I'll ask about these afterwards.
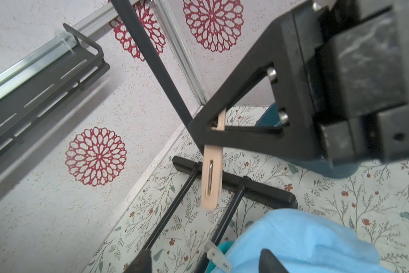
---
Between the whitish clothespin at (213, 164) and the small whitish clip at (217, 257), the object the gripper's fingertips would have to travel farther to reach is the small whitish clip.
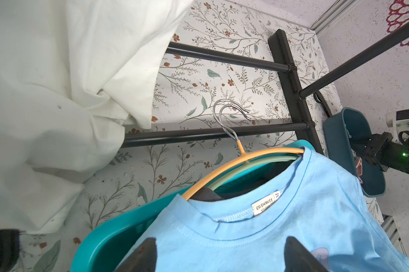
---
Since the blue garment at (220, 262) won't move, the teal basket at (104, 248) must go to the right in the image to meet it.
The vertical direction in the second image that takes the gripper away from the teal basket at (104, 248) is up.
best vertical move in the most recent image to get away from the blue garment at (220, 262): up
